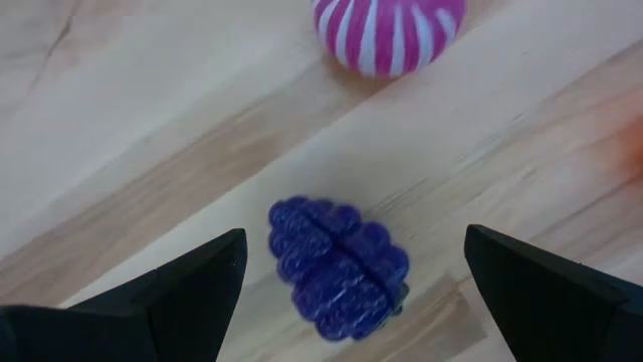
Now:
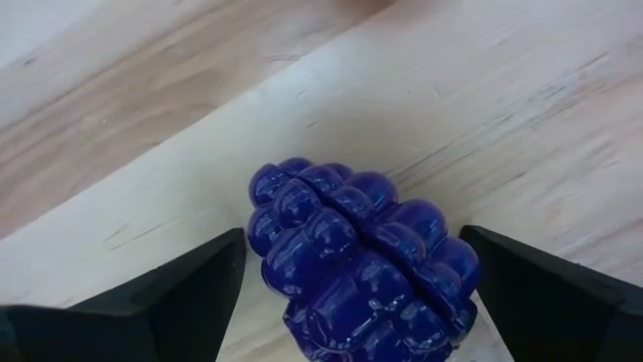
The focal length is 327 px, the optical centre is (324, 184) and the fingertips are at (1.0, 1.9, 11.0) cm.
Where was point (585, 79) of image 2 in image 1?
[515, 128]
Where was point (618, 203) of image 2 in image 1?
[547, 209]
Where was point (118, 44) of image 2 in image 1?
[207, 124]
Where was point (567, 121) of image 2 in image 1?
[508, 155]
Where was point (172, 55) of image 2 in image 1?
[243, 128]
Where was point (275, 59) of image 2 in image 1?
[308, 129]
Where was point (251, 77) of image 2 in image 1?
[293, 141]
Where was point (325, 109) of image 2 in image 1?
[340, 158]
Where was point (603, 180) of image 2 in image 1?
[535, 194]
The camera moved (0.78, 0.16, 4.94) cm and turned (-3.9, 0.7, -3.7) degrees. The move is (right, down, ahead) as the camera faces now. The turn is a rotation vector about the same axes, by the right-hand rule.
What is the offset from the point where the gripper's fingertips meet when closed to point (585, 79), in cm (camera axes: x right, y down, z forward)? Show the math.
Same point in image 1: (515, 128)
Lens distortion: small
Corrected for the turn = (515, 128) rotated by (3.9, -0.7, 3.7) degrees = (516, 118)
Parallax in x = 516 − 585 = -69 px
Pixels from centre = 516 − 324 = 192 px
Depth = (focal length × move right − pixels from centre × move ahead) / parallax = (327 × 0.78 − 192 × 4.94) / (-69) = (255.06 − 948.48) / (-69) = -693.42 / (-69) = 10.0 cm
Right of the camera = (x − centre x) × depth / focal length = (585 − 324) × 10.0 / 327 = 8.0 cm
Down from the camera = (y − centre y) × depth / focal length = (79 − 184) × 10.0 / 327 = -3.2 cm
From the fingertips = (right, down, depth) − fingertips = (8.0, -3.2, 10.0) − (1.0, 1.9, 11.0) = (7.0, -5.1, -1.0) cm
Is that point where the fingertips would close? no
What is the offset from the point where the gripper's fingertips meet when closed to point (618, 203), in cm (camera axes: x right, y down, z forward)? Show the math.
Same point in image 1: (547, 209)
Lens distortion: small
Corrected for the turn = (547, 209) rotated by (3.9, -0.7, 3.7) degrees = (539, 201)
Parallax in x = 539 − 618 = -79 px
Pixels from centre = 539 − 324 = 215 px
Depth = (focal length × move right − pixels from centre × move ahead) / parallax = (327 × 0.78 − 215 × 4.94) / (-79) = (255.06 − 1062.1) / (-79) = -807.04 / (-79) = 10.2 cm
Right of the camera = (x − centre x) × depth / focal length = (618 − 324) × 10.2 / 327 = 9.2 cm
Down from the camera = (y − centre y) × depth / focal length = (203 − 184) × 10.2 / 327 = 0.6 cm
From the fingertips = (right, down, depth) − fingertips = (9.2, 0.6, 10.2) − (1.0, 1.9, 11.0) = (8.2, -1.3, -0.8) cm
Is that point where the fingertips would close? no
